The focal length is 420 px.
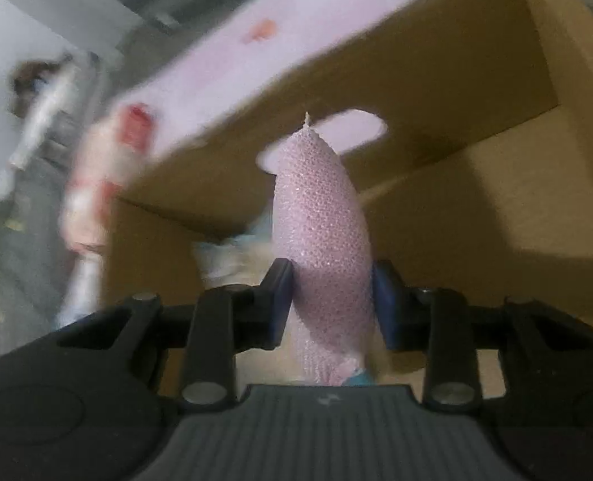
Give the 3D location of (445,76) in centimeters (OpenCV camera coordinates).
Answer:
(7.5, -8.2, 19.1)

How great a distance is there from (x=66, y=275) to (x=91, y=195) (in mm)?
143

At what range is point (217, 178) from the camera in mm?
270

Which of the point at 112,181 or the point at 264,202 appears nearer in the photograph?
the point at 264,202

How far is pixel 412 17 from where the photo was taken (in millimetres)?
164

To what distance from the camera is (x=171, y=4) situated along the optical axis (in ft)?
5.623

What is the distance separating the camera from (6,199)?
86.7cm

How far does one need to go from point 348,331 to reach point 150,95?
1.799 ft

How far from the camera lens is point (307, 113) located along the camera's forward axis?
0.715ft

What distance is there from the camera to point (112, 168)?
0.531m

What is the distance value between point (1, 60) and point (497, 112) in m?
3.204

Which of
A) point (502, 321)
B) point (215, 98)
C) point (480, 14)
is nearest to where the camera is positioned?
point (502, 321)

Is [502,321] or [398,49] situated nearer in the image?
[502,321]

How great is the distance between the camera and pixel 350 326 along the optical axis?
0.127m

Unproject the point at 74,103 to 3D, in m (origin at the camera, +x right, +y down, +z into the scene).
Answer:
(-0.418, -0.236, 0.672)

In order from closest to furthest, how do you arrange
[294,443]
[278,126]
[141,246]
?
[294,443], [278,126], [141,246]

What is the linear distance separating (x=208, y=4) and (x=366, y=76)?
1.803m

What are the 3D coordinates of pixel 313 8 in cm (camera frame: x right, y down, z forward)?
(1.4, -22.9, 37.1)

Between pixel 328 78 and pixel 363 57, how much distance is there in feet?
0.070

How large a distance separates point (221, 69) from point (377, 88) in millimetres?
296

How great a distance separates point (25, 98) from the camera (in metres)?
2.414

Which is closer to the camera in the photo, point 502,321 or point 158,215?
point 502,321

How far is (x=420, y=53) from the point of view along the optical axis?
0.180 m
